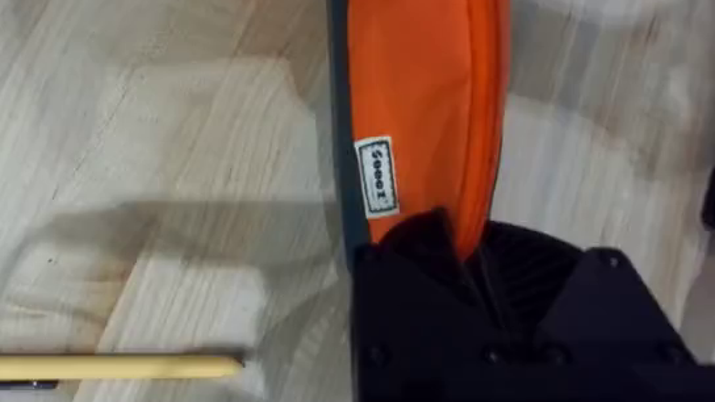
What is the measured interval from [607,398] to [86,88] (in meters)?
0.25

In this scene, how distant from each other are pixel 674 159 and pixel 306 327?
271 mm

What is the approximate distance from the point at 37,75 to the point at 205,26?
87 millimetres

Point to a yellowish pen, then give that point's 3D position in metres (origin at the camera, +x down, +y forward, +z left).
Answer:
(104, 368), at (0.077, 0.218, 0.117)

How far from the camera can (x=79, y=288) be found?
226 mm

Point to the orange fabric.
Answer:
(419,78)

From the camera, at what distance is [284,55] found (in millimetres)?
267

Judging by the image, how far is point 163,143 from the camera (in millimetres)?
245

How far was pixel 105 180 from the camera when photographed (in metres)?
0.23

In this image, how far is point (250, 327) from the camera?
24.5cm

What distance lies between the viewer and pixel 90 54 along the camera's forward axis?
240 mm

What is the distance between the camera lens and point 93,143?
0.24 metres

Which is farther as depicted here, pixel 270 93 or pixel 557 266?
pixel 270 93

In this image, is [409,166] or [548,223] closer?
[409,166]

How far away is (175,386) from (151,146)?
0.396 feet

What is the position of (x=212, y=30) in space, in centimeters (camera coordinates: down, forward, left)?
(-9.3, 25.8, 7.9)

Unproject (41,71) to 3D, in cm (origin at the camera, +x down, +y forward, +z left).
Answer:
(-6.4, 23.4, 15.7)

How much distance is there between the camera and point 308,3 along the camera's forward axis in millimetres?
275

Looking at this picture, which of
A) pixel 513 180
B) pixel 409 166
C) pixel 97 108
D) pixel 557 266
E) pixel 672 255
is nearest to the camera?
pixel 557 266
